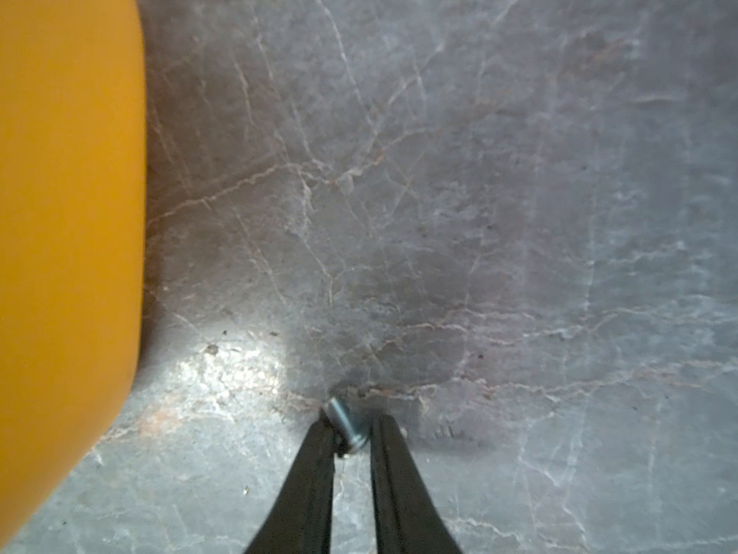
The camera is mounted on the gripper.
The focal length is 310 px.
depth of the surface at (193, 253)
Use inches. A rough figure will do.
3 in
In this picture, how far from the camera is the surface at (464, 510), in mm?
108 mm
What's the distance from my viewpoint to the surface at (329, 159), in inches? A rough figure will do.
3 in
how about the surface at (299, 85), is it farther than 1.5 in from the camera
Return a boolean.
true
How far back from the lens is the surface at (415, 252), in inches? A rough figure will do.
3 in
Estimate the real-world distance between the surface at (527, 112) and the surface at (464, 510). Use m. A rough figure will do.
0.11 m
